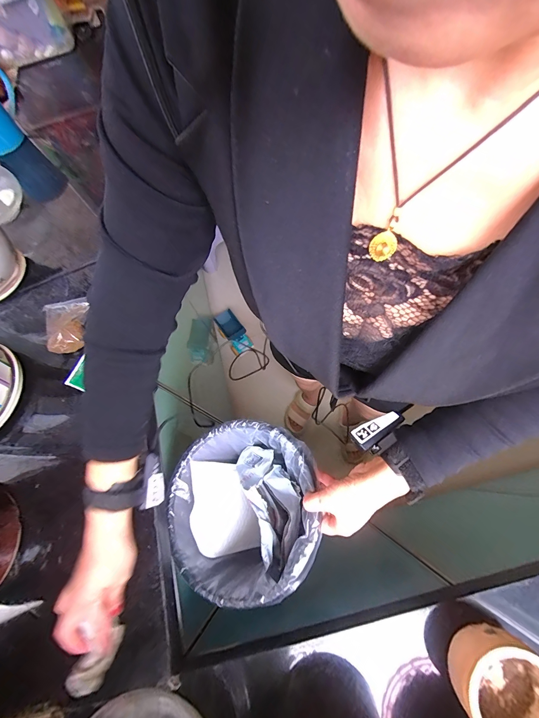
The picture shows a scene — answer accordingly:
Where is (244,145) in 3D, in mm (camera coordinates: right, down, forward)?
(-14, -120, 174)

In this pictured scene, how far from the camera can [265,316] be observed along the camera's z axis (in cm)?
26.4

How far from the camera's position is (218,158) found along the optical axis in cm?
18.1

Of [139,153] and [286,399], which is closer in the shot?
[139,153]

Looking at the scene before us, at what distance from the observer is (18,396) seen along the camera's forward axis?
1.603ft

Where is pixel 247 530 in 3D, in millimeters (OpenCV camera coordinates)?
(-39, 302, 544)

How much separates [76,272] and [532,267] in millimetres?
651

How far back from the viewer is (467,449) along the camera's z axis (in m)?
0.33

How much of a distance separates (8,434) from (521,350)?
2.121ft

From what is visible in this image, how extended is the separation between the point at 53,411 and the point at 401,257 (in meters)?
0.58

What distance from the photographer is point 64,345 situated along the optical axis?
0.50 meters

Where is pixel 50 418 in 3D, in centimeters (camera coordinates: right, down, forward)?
(-36.1, 9.8, 51.1)

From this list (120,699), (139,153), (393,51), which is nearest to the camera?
(393,51)

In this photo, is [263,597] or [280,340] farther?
[263,597]

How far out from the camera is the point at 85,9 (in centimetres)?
89.3

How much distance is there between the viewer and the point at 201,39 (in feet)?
0.49

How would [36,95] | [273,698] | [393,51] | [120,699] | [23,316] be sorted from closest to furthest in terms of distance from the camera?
[393,51] < [120,699] < [273,698] < [23,316] < [36,95]

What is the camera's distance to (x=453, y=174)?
0.509ft

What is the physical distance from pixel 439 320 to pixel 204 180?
173mm

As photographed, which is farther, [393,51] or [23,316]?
[23,316]

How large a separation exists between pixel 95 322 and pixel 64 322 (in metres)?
0.28

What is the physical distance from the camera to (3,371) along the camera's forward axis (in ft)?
1.54

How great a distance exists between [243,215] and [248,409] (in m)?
1.32
